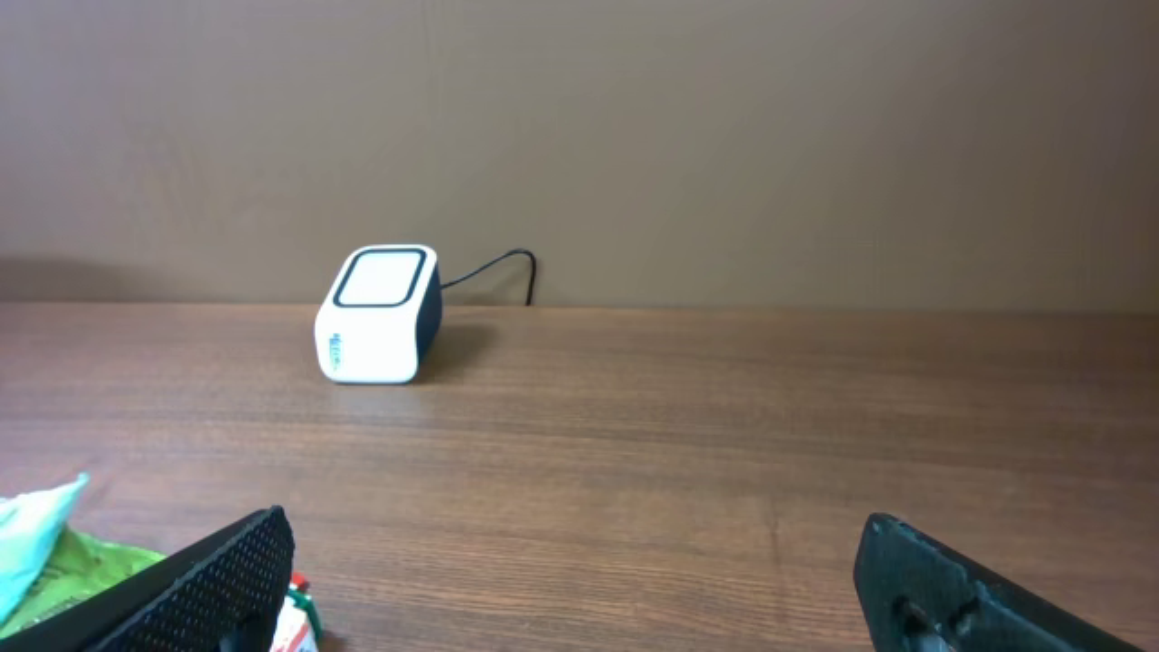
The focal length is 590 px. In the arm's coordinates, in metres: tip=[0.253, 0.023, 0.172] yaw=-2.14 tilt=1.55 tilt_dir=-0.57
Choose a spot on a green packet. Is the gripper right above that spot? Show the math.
Green packet: at (91, 564)
Spot straight below the gripper: below the picture
Error right in the picture ≈ -0.261 m
Error up in the picture ≈ 0.150 m
Picture right, in the arm's axes = (cos(yaw), sin(yaw)) = (cos(-2.14), sin(-2.14)) = (-0.539, -0.842)
Picture up, in the arm's axes = (-sin(yaw), cos(yaw)) = (0.842, -0.539)
Move = error right · picture right + error up · picture up = -0.261 · (-0.539, -0.842) + 0.150 · (0.842, -0.539) = (0.267, 0.139) m
New position = tip + move = (0.253, 0.023) + (0.267, 0.139) = (0.520, 0.162) m
Distance to move = √(0.267² + 0.139²) = 0.301 m
Lined up (within 0.02 m)? 0.301 ≥ 0.02, so no
